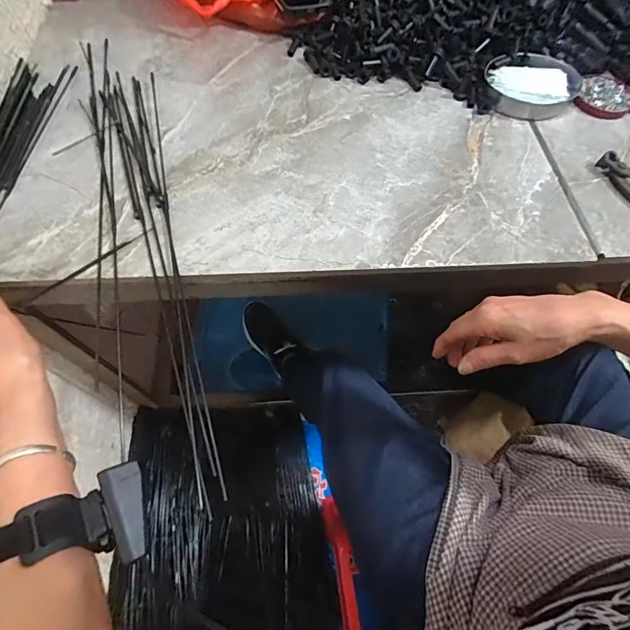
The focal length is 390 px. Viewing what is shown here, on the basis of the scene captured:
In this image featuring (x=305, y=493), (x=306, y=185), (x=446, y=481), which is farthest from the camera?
(x=305, y=493)

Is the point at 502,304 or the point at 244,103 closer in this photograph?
the point at 502,304

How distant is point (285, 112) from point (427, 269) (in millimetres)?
286

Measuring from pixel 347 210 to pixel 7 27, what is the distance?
50.0 cm

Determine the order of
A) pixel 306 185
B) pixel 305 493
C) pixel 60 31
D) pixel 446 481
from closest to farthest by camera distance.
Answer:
1. pixel 306 185
2. pixel 446 481
3. pixel 60 31
4. pixel 305 493

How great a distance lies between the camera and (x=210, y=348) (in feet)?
3.518

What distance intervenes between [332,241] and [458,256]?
137mm

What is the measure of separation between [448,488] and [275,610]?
0.570 metres

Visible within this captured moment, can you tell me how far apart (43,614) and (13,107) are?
54.5cm

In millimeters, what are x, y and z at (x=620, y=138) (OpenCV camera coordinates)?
(408, -237, 522)

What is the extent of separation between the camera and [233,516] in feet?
2.859

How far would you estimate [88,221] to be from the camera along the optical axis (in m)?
0.413

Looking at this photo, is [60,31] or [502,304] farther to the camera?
[60,31]

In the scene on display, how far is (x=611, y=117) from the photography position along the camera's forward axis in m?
0.536

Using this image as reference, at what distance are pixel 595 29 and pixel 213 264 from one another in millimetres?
673

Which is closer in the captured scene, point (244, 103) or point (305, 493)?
point (244, 103)

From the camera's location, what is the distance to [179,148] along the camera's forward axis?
47.1 cm

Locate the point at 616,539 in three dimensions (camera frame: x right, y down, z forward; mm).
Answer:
(283, 211, 379)

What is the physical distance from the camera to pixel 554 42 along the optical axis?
22.25 inches

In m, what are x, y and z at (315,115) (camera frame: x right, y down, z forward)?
(0.000, -0.264, 0.511)

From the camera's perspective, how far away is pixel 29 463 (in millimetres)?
282

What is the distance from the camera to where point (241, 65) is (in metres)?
0.550

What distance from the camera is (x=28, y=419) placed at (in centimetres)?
30.2
